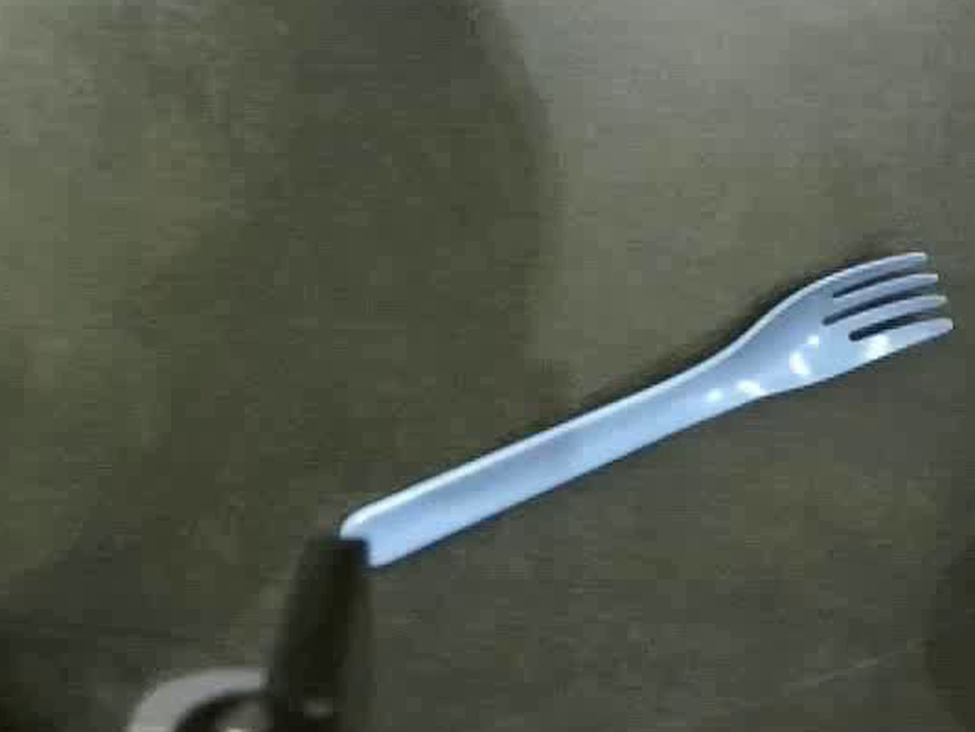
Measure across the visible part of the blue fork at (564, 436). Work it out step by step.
Actual size ~ 17.5 cm
Endpoints: (342, 529), (934, 284)
Apparent size = sqrt((934 - 342)**2 + (529 - 284)**2) = 641 px
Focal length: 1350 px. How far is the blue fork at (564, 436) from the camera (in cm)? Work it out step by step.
Distance = focal length * actual size / apparent size = 1350 * 17.5 / 641 = 36.9 cm
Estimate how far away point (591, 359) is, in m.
0.367
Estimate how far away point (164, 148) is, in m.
0.341
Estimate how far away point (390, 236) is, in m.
0.352
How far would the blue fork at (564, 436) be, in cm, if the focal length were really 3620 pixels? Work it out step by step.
Distance = focal length * actual size / apparent size = 3620 * 17.5 / 641 = 98.8 cm
